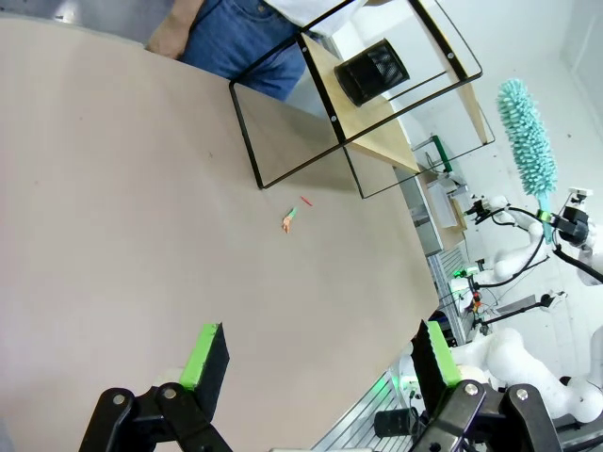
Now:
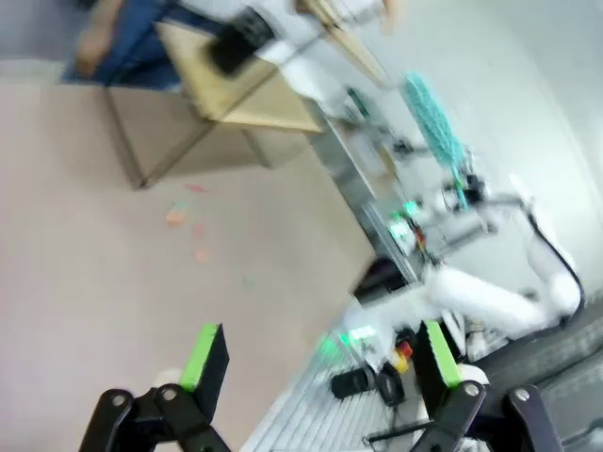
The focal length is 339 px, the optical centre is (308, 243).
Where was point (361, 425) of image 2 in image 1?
out of view
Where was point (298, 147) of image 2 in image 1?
[388, 184]
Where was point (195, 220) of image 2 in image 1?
[298, 230]
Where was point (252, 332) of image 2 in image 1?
[331, 348]
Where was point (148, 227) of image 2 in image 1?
[258, 224]
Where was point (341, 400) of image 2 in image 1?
[380, 439]
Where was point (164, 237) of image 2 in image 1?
[270, 238]
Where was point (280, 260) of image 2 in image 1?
[362, 286]
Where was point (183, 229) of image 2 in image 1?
[287, 235]
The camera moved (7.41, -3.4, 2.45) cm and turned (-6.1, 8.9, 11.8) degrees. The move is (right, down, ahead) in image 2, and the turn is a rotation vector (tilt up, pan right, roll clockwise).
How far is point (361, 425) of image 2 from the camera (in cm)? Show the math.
In image 1: out of view, so can't triangulate
Estimated depth ≈ 94.2 cm
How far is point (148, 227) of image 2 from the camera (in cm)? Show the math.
In image 1: (258, 224)
Lens distortion: too large to triangulate
Estimated depth ≈ 47.1 cm
